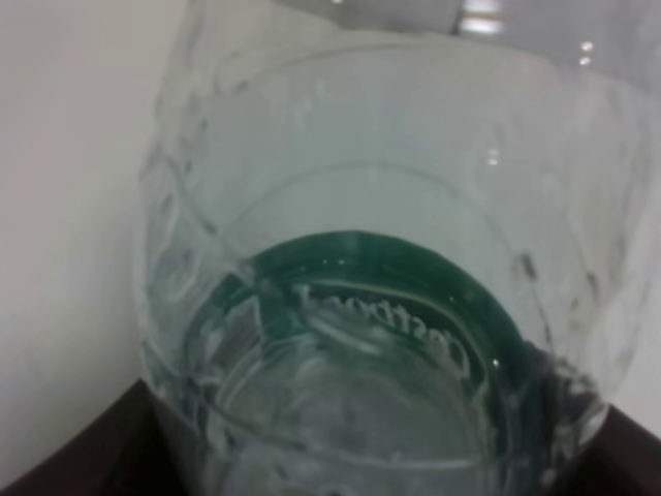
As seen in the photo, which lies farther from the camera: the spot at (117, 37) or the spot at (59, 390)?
Looks like the spot at (117, 37).
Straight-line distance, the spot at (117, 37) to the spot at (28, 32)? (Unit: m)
I'd say 0.042 m.
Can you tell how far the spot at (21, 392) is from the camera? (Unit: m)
0.180 m, roughly.
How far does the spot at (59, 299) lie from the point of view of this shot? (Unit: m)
Somewhere near 0.202 m.
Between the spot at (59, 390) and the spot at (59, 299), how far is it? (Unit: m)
About 0.032 m.
